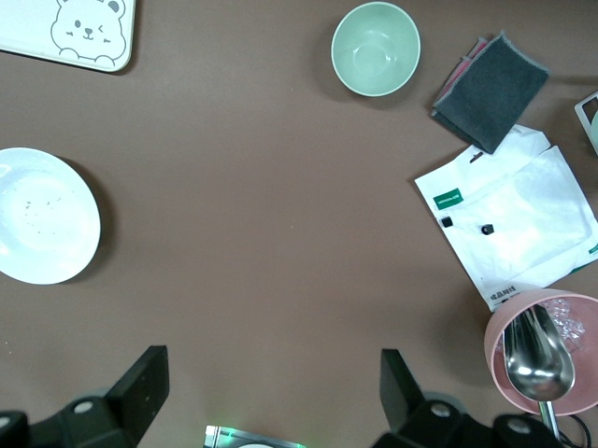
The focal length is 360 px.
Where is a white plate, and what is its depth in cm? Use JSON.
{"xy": [49, 209], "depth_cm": 59.6}
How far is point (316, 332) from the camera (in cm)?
62.9
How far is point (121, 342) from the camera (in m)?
0.646
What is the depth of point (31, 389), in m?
0.671
